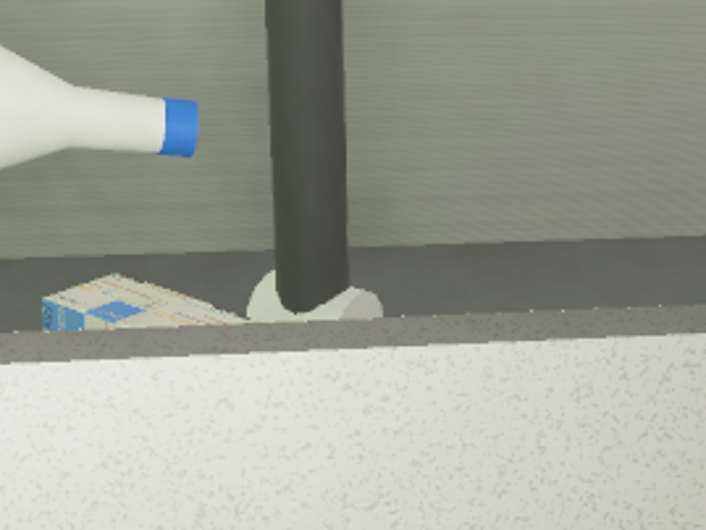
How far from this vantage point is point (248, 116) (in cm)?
226.0

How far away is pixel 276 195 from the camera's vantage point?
5.861 feet

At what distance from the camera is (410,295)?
2.22 meters

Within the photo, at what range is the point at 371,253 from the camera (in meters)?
2.31

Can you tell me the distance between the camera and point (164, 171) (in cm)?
226.2

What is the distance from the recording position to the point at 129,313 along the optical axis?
136.6 cm

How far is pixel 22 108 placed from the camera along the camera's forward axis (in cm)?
142.9

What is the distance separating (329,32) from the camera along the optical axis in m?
1.73
